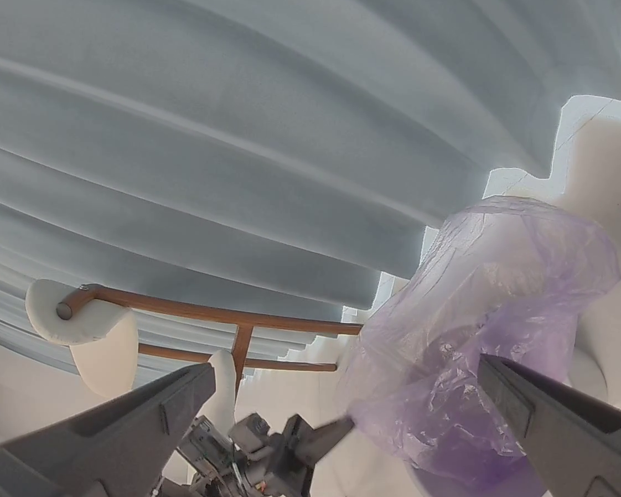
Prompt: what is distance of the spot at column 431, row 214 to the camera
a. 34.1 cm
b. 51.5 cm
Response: b

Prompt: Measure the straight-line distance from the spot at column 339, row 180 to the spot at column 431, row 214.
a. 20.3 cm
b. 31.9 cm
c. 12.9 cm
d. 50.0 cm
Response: a

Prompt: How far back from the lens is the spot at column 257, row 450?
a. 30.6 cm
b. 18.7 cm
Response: a

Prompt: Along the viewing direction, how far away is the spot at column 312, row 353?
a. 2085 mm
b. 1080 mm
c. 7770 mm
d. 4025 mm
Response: b

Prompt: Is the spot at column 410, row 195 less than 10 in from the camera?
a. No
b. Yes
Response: a

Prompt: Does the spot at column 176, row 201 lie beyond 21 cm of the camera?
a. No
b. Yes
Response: b

